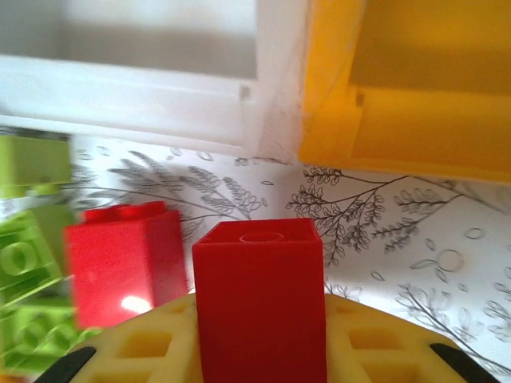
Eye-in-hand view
Query: Depth of the red lego at (258, 269) from the viewer (cm)? No need to be exact. Say it as you would aloud.
Result: Seven centimetres
Query: The red lego at (258, 269) - up or down from the tool axis in the wrist image?
Result: Up
